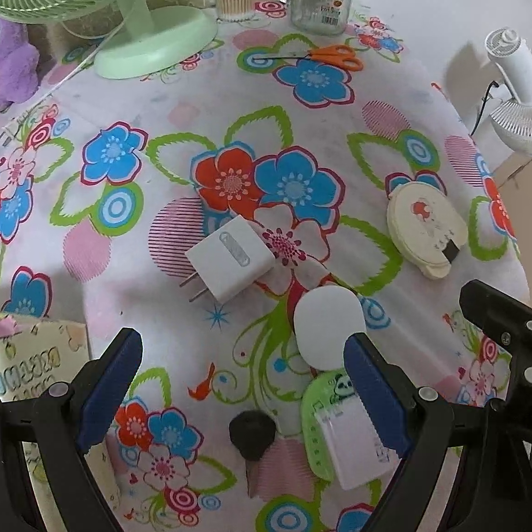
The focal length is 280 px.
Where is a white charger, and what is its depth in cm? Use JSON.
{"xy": [230, 260], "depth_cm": 17.8}
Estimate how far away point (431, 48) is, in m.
0.28
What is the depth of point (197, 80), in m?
0.26
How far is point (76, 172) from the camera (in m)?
0.24
